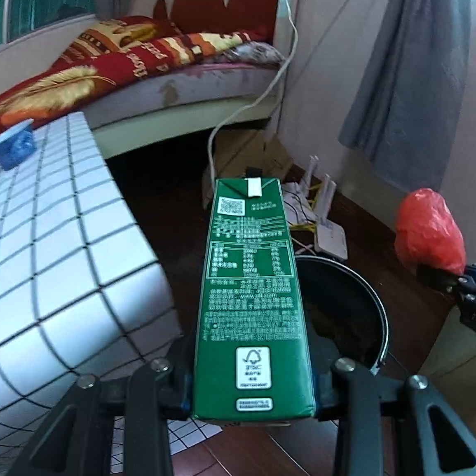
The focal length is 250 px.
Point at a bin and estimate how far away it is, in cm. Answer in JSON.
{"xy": [345, 302], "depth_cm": 44.2}
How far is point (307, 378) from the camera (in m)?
0.070
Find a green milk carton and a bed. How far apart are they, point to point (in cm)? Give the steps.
Green milk carton: at (250, 286), depth ≈ 9.5 cm
Bed: at (160, 62), depth ≈ 48.6 cm
Difference across the image ≈ 56.1 cm
Depth difference = 48.6 - 9.5 = 39.1 cm
Total distance = √(difference across the image² + depth difference²) = √(56.1² + 39.1²) = 68.4 cm
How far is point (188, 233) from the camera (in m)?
0.788
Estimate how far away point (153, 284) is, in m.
0.139
